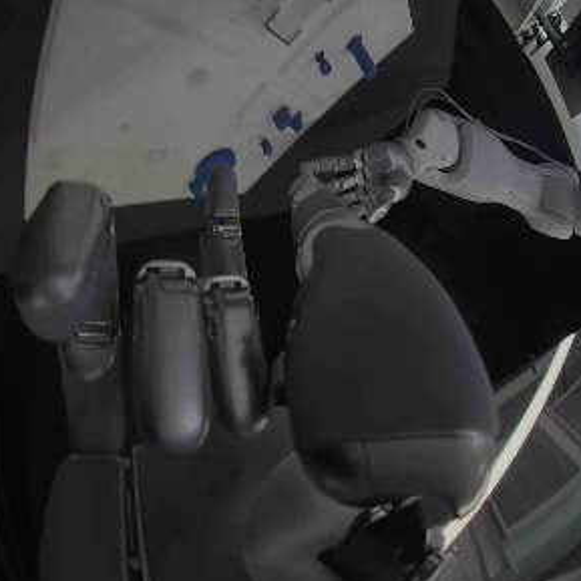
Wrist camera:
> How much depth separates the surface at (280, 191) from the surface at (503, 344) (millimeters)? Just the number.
517
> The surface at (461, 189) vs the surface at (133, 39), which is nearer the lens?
surface at (133, 39)
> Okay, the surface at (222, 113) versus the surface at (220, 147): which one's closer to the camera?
surface at (222, 113)
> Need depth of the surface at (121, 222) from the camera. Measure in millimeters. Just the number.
335
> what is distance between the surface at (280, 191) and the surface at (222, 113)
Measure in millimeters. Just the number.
352
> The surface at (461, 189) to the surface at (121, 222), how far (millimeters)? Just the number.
571
